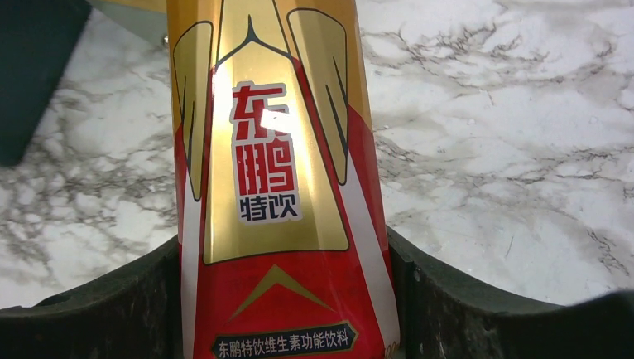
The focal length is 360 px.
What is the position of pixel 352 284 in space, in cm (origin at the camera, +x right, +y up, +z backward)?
(0.9, -2.8, -9.4)

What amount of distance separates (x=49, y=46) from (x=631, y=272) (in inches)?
25.48

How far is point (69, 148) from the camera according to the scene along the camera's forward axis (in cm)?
43.0

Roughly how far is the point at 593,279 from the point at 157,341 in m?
0.335

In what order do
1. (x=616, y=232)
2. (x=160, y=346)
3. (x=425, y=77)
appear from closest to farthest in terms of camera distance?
(x=160, y=346)
(x=616, y=232)
(x=425, y=77)

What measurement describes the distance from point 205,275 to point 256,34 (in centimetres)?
6.7

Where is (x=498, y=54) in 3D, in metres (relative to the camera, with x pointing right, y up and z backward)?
(0.181, 0.125, -0.363)

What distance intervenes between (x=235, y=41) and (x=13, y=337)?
8.2 centimetres

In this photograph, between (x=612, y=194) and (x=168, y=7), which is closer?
(x=168, y=7)

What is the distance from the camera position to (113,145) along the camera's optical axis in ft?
1.375

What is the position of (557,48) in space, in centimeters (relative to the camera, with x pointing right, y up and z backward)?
(23.3, 12.7, -35.4)

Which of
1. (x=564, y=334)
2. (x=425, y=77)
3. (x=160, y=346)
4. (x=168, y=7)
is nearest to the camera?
(x=564, y=334)

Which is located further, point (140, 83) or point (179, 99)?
point (140, 83)

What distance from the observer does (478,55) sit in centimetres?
36.7

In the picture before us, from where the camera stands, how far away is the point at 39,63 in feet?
1.403

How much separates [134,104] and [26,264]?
0.220 meters

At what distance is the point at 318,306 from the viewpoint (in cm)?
9.1

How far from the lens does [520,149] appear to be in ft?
1.089

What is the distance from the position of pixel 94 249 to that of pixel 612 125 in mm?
525

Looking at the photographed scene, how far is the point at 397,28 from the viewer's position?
39.3 centimetres

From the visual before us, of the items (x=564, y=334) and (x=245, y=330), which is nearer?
(x=564, y=334)

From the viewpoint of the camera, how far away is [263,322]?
0.297 feet

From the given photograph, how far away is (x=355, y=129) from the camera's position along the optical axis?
104mm
